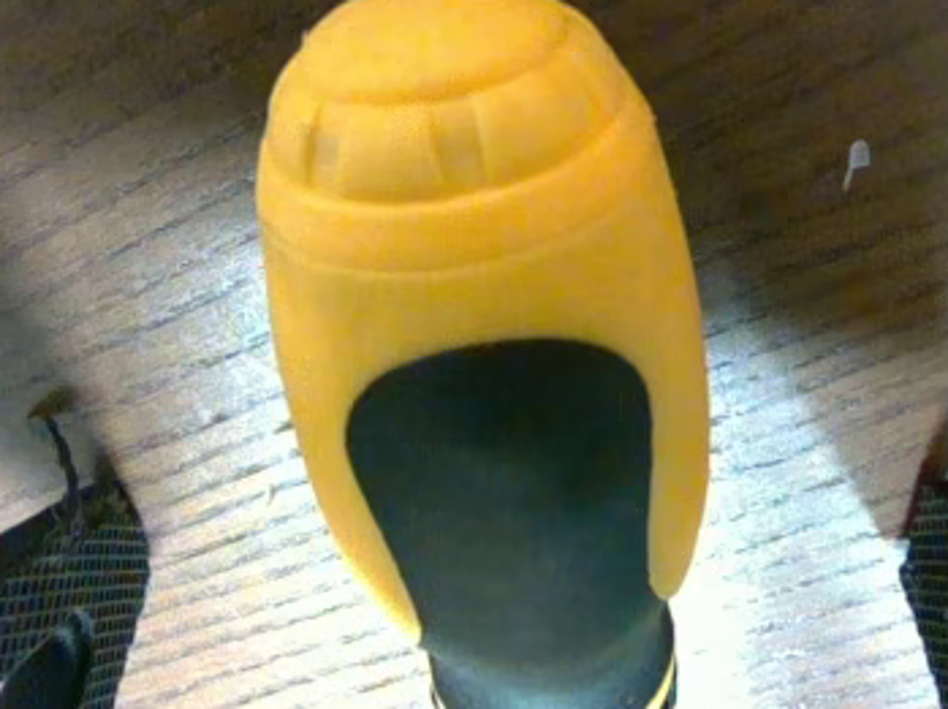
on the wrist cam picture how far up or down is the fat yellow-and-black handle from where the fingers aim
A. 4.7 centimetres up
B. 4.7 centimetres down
A
